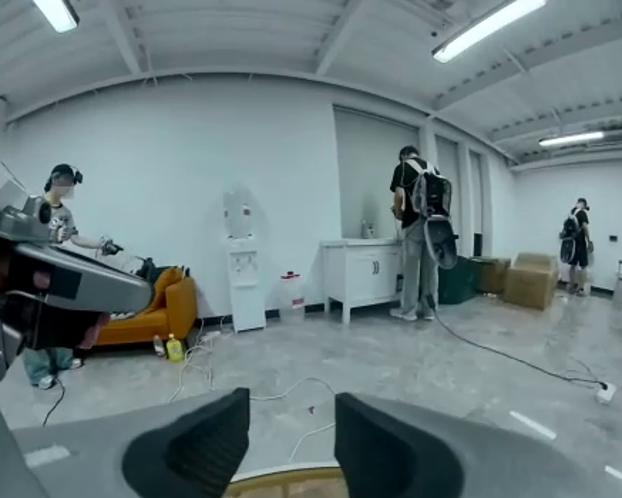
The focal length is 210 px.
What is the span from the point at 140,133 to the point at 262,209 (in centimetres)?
158.6

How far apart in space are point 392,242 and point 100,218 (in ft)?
9.980

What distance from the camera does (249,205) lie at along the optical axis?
1998 mm

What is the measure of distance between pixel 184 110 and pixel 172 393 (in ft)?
8.607

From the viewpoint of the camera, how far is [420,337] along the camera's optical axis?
1.639 metres

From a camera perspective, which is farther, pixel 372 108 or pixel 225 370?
pixel 372 108

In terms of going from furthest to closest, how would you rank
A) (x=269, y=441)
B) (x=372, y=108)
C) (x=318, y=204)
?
(x=372, y=108) > (x=318, y=204) > (x=269, y=441)

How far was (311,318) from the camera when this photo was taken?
7.392ft

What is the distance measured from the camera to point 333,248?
2234 millimetres

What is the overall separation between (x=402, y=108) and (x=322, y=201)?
212.2 centimetres

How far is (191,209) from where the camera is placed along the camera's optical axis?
196.3cm

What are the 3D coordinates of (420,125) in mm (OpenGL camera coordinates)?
(1779, 2025, -3156)

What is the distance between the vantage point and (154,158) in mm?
1823

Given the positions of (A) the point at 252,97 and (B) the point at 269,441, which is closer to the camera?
(B) the point at 269,441

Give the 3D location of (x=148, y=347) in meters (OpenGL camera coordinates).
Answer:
(-1.419, -0.830, -1.427)

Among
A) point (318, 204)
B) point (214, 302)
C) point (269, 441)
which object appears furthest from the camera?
point (318, 204)

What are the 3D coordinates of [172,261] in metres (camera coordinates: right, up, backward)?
(-1.384, -0.088, -1.895)

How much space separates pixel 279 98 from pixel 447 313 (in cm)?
313.5

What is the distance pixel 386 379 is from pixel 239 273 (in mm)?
1455

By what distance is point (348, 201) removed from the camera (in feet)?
8.907

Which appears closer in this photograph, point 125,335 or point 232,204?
point 125,335

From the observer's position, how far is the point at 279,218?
7.484ft

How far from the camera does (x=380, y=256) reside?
2.172 m
